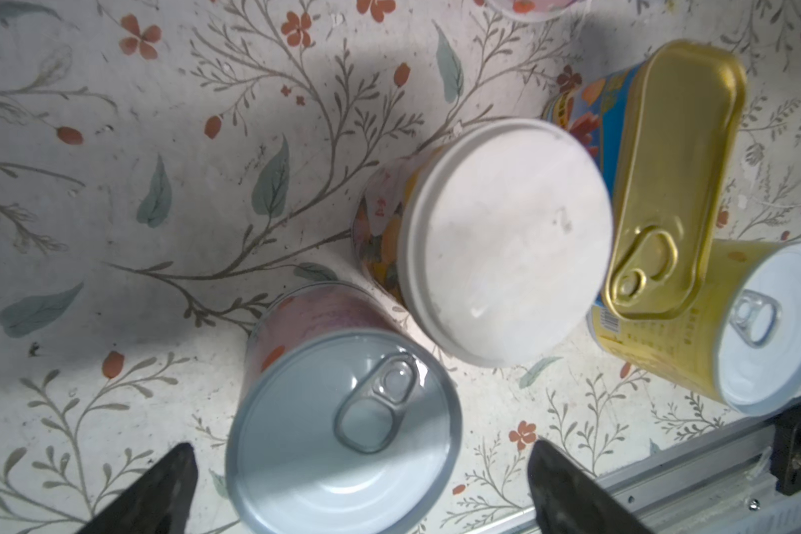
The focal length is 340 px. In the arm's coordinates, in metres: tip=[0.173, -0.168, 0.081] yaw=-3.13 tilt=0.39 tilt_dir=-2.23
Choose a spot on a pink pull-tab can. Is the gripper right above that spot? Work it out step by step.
Pink pull-tab can: at (343, 446)
Going straight down, the gripper lands at: (348, 437)
Gap right in the image: about -0.002 m
Gap up in the image: about -0.002 m
Image right, in the arm's axes = (cos(yaw), sin(yaw)) = (cos(-3.13), sin(-3.13)) = (-1.000, -0.012)
Image up, in the arm's axes = (-sin(yaw), cos(yaw)) = (0.012, -1.000)
Move = gap right * image right + gap up * image up = -0.002 * (-1.000, -0.012) + (-0.002) * (0.012, -1.000) = (0.002, 0.002) m
New position = tip + move = (0.173, -0.168) + (0.002, 0.002) = (0.175, -0.166) m
Distance to move = sqrt(0.002^2 + 0.002^2) = 0.003 m
Lined up (within 0.02 m)? 0.003 < 0.02, so yes
